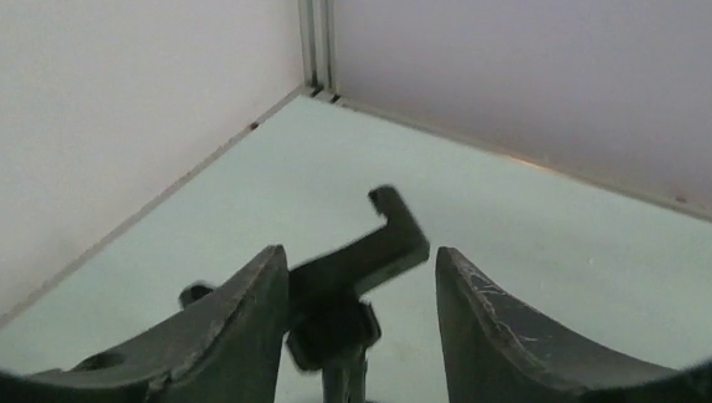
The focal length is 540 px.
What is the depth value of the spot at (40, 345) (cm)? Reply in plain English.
The range from the camera to the spot at (40, 345) is 38.9 cm.
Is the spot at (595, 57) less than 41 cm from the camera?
no
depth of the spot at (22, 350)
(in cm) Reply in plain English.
From the viewpoint of this photo, the spot at (22, 350) is 38.5 cm away.
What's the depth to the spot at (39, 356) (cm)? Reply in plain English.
The spot at (39, 356) lies at roughly 38.2 cm from the camera.
